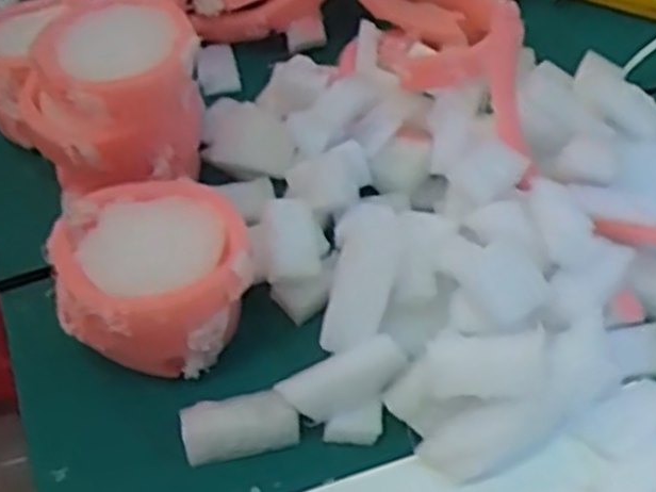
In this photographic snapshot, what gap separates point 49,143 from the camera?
1.659 feet

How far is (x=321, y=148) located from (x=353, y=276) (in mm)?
102

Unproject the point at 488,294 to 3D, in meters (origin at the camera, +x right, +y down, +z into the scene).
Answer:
(0.091, 0.027, 0.480)

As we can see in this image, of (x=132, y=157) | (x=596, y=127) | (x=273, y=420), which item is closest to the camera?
(x=273, y=420)

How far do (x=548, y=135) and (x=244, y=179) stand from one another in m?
0.21

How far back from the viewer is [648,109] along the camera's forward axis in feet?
1.94

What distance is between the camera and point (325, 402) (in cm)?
45.1

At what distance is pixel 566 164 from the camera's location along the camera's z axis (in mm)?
536

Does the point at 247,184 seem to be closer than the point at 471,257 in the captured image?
No

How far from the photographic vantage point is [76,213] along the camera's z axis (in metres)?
0.47

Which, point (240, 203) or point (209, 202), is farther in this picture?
point (240, 203)

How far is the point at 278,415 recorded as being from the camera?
1.475ft

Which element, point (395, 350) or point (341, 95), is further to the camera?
point (341, 95)

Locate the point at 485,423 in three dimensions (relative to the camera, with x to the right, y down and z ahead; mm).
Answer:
(80, 91, 434)

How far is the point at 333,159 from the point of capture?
55.2 centimetres

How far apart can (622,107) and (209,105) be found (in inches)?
11.82

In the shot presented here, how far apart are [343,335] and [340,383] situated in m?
0.03

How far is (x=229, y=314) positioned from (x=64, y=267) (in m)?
0.09

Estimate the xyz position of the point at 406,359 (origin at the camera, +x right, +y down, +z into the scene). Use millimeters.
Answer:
(43, 63, 468)

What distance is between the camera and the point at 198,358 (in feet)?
1.54

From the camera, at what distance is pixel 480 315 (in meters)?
0.48

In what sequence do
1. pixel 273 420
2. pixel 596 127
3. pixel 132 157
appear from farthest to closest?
pixel 596 127 → pixel 132 157 → pixel 273 420

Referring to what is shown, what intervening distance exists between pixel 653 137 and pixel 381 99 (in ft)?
0.61
